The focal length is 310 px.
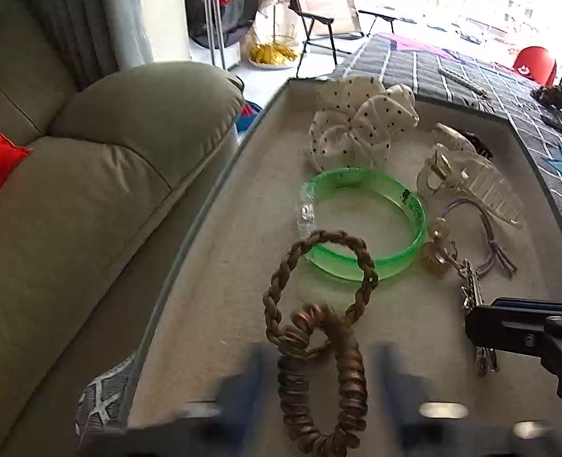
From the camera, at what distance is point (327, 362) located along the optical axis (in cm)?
12.5

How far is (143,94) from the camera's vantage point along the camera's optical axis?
0.470 m

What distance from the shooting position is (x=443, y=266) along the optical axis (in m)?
0.153

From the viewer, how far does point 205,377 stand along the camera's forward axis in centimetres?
12.5

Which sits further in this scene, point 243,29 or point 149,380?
point 243,29

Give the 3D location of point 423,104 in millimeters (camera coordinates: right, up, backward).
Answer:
(121, 114, -245)

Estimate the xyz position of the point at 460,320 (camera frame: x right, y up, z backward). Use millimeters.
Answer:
(90, -45, -135)

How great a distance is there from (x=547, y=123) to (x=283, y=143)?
39.4 cm

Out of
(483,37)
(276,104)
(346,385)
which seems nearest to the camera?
(346,385)

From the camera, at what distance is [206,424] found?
0.222 feet

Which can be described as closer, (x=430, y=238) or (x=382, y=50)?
(x=430, y=238)

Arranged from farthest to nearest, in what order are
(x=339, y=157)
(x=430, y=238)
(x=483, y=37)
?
(x=483, y=37) → (x=339, y=157) → (x=430, y=238)

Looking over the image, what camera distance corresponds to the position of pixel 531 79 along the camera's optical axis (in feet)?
4.171

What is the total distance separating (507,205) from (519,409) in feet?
0.435

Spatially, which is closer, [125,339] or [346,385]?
[346,385]

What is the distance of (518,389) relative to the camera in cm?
10.6

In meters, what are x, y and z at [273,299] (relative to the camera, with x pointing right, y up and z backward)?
(-0.004, -0.031, -0.134)

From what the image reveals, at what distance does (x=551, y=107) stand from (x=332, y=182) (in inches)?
19.67

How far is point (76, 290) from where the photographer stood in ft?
1.130

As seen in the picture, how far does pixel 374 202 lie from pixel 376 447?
13.9 centimetres

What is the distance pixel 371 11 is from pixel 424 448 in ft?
6.495

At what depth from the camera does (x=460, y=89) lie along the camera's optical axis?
347mm

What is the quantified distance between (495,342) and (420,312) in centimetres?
4.3
